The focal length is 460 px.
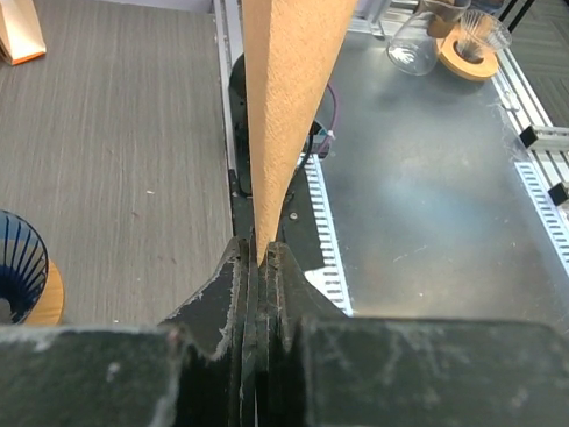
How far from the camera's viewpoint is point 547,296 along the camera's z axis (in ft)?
2.036

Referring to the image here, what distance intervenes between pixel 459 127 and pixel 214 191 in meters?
0.429

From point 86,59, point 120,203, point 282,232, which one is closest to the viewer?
point 120,203

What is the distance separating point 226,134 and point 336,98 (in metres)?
0.189

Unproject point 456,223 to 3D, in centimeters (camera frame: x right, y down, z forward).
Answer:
(23.9, 1.4, 64.3)

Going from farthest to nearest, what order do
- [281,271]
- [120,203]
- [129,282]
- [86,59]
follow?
1. [86,59]
2. [120,203]
3. [129,282]
4. [281,271]

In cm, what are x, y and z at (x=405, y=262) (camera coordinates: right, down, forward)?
(15.3, 6.2, 58.8)

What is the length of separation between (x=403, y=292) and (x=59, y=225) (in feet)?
1.333

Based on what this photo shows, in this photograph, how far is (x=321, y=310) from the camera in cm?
8.9

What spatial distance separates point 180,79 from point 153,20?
0.131m

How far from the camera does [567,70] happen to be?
2.484m

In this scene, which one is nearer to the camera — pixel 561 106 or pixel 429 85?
pixel 429 85

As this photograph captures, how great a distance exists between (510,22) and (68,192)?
7.659 feet

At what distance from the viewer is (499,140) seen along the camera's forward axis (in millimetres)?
760

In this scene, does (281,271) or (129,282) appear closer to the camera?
(281,271)

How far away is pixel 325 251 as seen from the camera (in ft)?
1.854

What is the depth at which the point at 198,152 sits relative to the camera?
591mm

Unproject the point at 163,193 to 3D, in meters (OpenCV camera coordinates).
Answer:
(-0.146, -0.024, 0.548)

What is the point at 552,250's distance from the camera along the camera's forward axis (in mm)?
664

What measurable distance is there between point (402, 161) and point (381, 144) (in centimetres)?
3.9

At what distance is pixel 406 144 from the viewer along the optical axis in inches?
27.45

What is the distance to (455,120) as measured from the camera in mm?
758

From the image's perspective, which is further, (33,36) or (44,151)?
(33,36)
